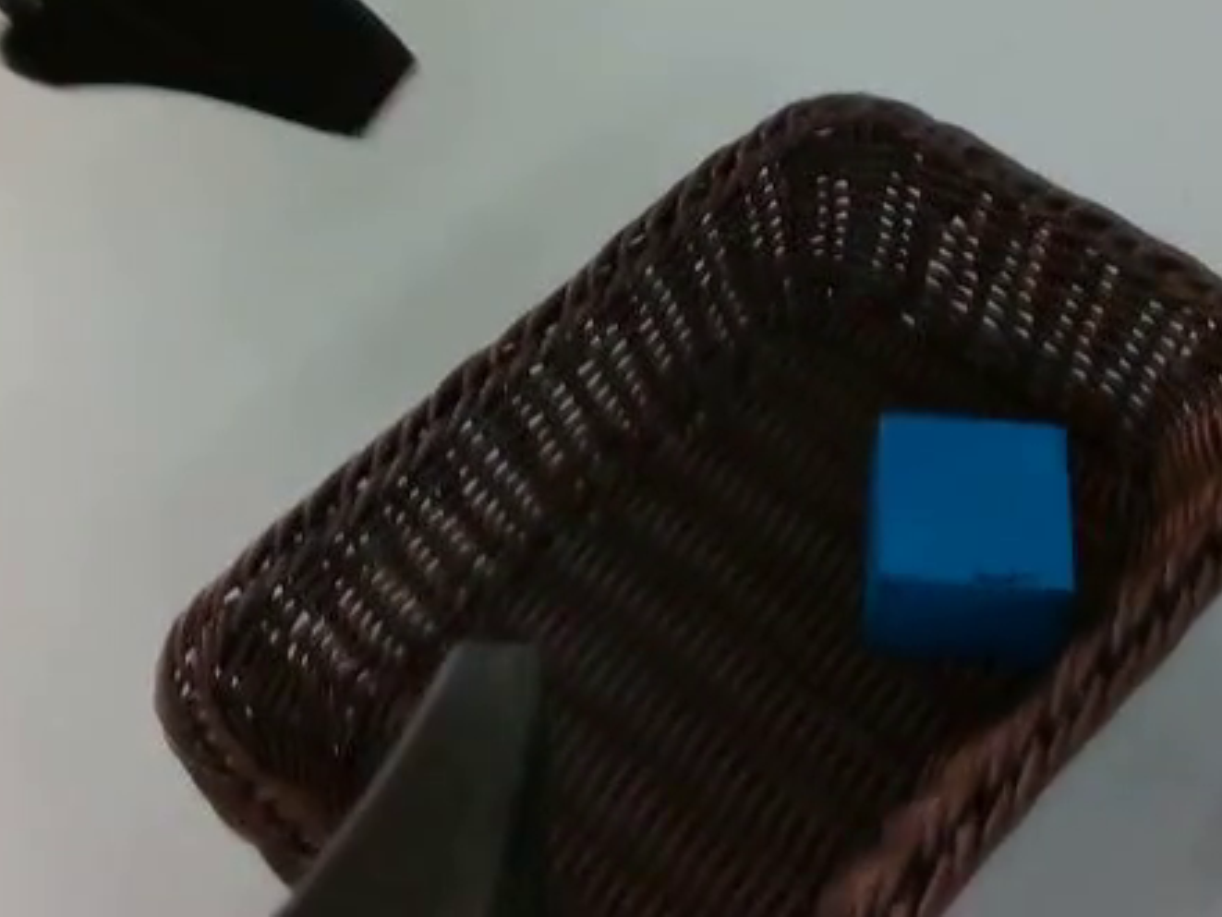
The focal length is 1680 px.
[request] 0.08 meters wide hole, the small blue block pass or not
Write 1 for yes and 0 for no.
[reply] 1
[request] Can you tell me whether the basket or the small blue block is closer to the camera?
[reply] The small blue block
[request] What distance is there between the small blue block located at (971, 494) and the basket located at (624, 494)?
[reply] 0.115 meters
